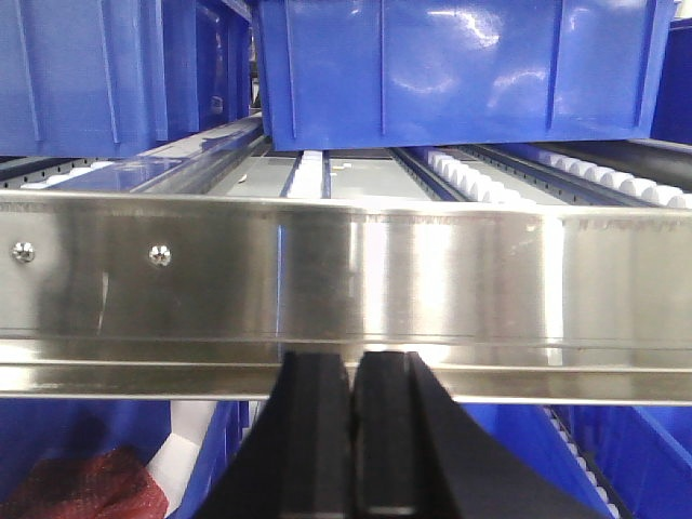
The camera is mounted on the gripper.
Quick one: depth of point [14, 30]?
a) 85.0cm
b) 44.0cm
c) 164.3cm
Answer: b
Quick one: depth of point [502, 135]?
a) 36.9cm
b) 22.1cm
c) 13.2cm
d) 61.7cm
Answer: d
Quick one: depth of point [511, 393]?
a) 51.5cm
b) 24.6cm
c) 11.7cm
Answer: b
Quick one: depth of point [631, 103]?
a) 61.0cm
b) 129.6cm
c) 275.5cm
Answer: a
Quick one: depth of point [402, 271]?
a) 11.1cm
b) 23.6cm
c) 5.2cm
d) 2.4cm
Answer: b
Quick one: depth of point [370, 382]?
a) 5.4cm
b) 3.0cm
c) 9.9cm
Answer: c
